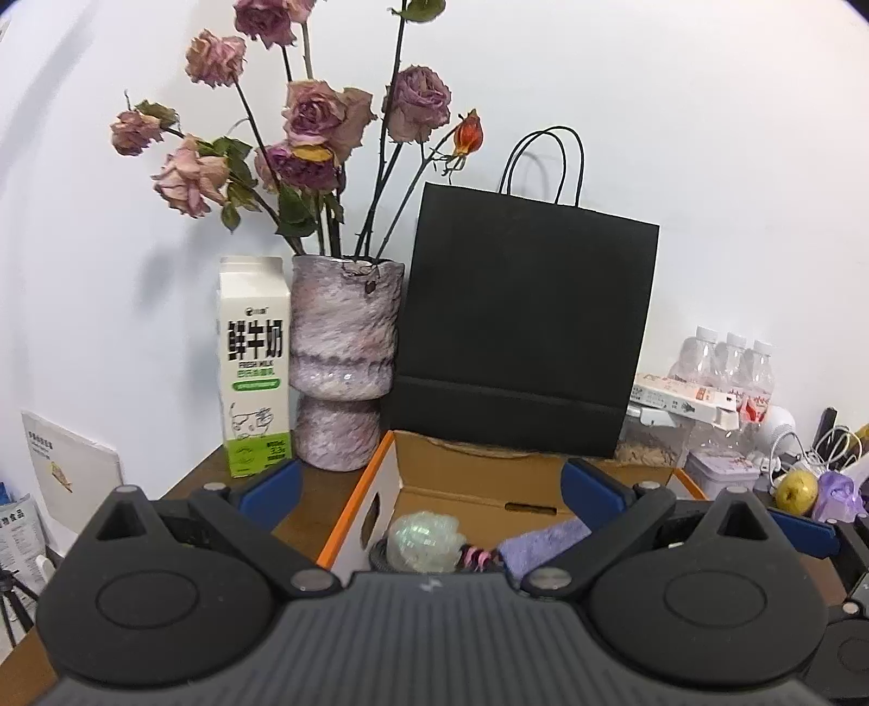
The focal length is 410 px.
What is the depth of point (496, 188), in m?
0.480
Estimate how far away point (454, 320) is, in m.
0.410
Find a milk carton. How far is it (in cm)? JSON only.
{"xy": [253, 370], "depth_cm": 38.7}
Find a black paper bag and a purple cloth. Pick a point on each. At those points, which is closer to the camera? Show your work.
Black paper bag: pixel (522, 326), depth ≈ 40.6 cm
Purple cloth: pixel (543, 546), depth ≈ 32.9 cm
Compare the depths: 32.9 < 40.6
Answer: purple cloth
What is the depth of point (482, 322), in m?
0.409
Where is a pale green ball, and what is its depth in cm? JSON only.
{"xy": [427, 541], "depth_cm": 27.8}
